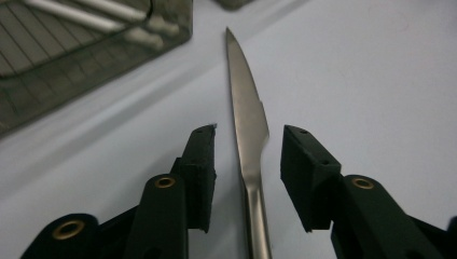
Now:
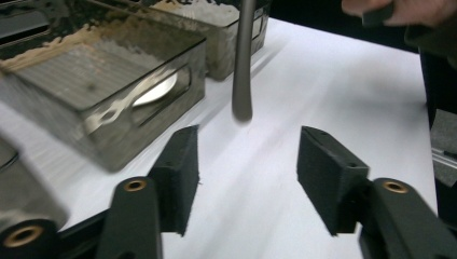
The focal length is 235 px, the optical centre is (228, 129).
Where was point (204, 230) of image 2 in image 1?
[325, 78]
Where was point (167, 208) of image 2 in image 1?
on the gripper
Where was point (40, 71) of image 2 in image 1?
out of view
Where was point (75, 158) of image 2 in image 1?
out of view
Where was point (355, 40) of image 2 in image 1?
out of view
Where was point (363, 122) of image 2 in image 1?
out of view
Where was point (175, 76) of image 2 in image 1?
out of view
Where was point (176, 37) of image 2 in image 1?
out of view
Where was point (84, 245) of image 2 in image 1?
on the gripper
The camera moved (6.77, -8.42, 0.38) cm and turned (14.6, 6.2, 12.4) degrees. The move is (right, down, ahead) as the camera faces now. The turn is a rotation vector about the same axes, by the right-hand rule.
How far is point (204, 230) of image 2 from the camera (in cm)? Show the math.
In image 1: (325, 78)
Lens distortion: small
Corrected for the turn = (325, 78) rotated by (-14.6, -6.2, -12.4) degrees = (288, 123)
Shift in y = 123 - 230 = -107 px
Pixels from centre = 123 - 129 = -6 px
Depth = (focal length * move down - pixels from centre * move ahead) / shift = (235 * (-8.42) - (-6) * 0.38) / (-107) = (-1978.7 - (-2.28)) / (-107) = -1976.42 / (-107) = 18.5 cm
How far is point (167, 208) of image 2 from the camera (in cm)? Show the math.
In image 1: it moves with the camera, so can't triangulate
Depth ~ 7.4 cm
